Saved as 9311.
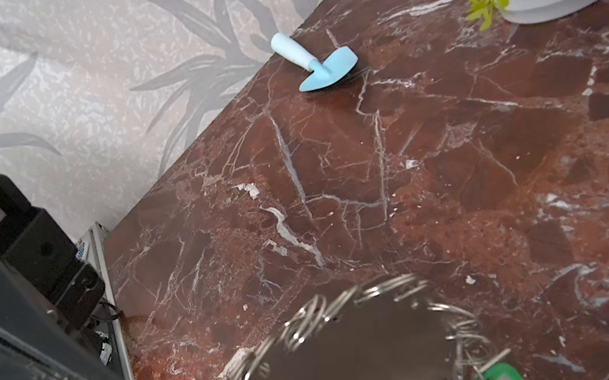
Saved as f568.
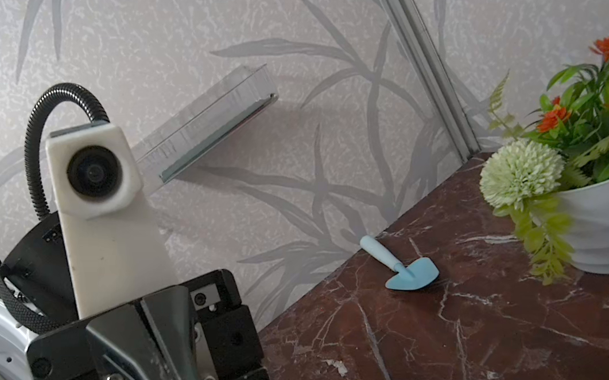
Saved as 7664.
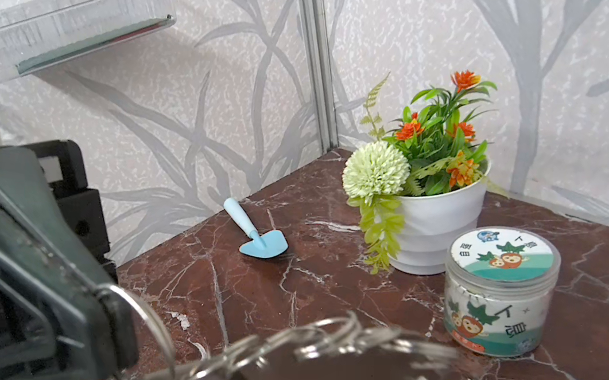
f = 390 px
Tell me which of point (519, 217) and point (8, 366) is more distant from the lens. point (519, 217)
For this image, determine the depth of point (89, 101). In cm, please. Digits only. 62.5
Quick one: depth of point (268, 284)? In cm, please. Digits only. 54.5
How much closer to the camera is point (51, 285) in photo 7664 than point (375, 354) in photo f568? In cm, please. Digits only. 47.0
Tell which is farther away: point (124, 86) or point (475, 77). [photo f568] point (475, 77)
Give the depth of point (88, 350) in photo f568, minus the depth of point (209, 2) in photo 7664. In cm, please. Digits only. -58.4
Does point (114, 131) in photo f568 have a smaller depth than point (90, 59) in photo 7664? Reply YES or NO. YES
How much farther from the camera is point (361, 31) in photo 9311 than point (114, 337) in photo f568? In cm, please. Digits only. 45.1
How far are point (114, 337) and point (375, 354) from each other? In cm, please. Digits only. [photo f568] 47.0
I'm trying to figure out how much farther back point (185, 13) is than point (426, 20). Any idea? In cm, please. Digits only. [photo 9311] 14.1
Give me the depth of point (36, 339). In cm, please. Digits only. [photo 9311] 8.9
